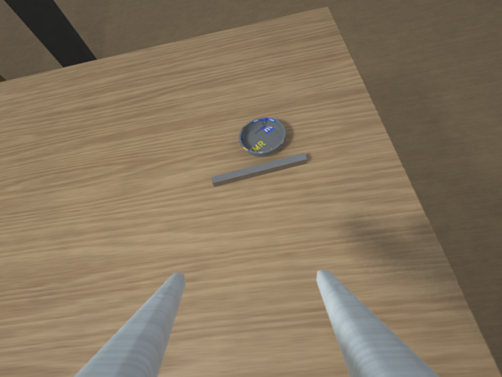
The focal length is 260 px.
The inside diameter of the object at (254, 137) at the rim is 53 millimeters.
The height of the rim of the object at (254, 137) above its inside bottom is 11 millimeters.
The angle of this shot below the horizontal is 58°.
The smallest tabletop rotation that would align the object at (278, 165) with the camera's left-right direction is 10°.
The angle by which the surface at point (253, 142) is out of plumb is 90°.
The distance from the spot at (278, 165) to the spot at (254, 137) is 59 millimeters.
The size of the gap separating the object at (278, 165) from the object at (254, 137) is 10 millimeters.
